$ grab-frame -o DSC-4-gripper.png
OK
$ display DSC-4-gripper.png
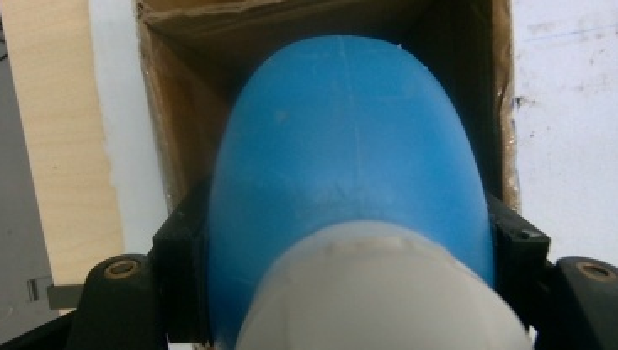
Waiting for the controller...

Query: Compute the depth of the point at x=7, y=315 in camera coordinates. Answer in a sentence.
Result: The estimated depth of the point at x=7, y=315 from the camera is 105.3 cm.
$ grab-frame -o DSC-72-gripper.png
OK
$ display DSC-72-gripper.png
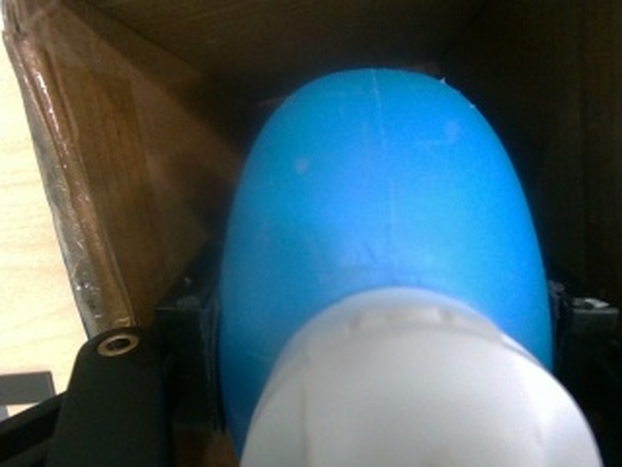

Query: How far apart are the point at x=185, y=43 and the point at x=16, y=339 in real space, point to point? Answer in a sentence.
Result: The segment joining the point at x=185, y=43 and the point at x=16, y=339 has a length of 27.8 cm.
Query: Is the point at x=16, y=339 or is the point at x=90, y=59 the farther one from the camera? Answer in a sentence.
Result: Ranking the point at x=16, y=339 and the point at x=90, y=59 by depth, the farther comes out as the point at x=16, y=339.
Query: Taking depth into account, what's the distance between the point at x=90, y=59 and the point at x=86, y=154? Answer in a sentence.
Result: The estimated distance from the point at x=86, y=154 to the point at x=90, y=59 is 1.9 cm.
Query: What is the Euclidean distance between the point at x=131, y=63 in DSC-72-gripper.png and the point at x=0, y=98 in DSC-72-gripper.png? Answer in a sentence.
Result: Measured in 3D, the distance from the point at x=131, y=63 in DSC-72-gripper.png to the point at x=0, y=98 in DSC-72-gripper.png is 24.3 cm.
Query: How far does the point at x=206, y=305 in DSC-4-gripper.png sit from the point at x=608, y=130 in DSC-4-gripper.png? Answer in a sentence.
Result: The estimated distance from the point at x=206, y=305 in DSC-4-gripper.png to the point at x=608, y=130 in DSC-4-gripper.png is 29.3 cm.
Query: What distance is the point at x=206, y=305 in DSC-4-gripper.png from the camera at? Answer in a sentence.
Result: The point at x=206, y=305 in DSC-4-gripper.png has a depth from the camera of 7.7 cm.
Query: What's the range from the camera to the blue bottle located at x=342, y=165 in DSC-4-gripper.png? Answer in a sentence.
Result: The z-distance from the camera to the blue bottle located at x=342, y=165 in DSC-4-gripper.png is 7.1 cm.
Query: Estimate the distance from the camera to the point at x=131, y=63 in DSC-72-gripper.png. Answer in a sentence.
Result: The point at x=131, y=63 in DSC-72-gripper.png has a depth from the camera of 8.2 cm.
